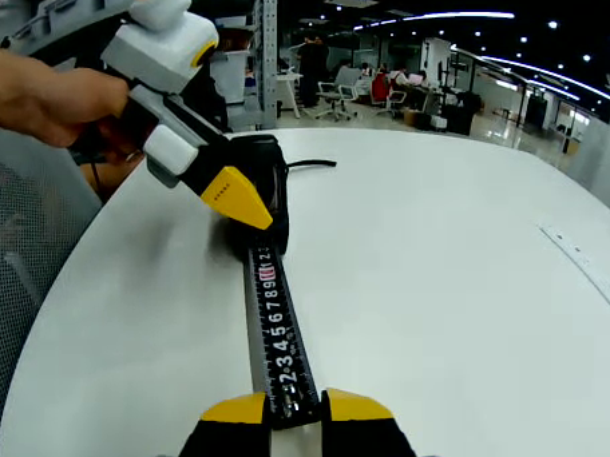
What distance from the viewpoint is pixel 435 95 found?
4.278m

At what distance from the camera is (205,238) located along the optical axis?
245 mm

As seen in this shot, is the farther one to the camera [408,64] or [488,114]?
[408,64]

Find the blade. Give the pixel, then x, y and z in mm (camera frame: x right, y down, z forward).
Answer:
(278,345), at (-13, 59, 134)

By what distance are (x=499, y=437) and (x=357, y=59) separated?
6.506 m

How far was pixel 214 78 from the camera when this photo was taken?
108.5cm

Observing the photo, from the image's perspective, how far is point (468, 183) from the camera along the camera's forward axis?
15.39 inches

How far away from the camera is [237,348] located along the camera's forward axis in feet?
0.498

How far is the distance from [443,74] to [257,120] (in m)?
5.402

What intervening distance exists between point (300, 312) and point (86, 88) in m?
0.218

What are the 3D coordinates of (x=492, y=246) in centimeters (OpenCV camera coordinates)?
(19.7, 1.4, 25.0)

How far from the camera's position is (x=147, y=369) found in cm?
13.3

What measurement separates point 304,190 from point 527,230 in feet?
0.973

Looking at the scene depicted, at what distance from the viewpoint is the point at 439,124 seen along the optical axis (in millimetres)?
4176

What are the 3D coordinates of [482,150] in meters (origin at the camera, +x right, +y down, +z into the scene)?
(0.455, -0.215, 0.611)

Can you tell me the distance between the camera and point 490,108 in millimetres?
4558

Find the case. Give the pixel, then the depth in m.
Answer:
[278, 194], 0.205 m

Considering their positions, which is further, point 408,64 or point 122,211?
point 408,64

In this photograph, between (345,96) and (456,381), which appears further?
(345,96)
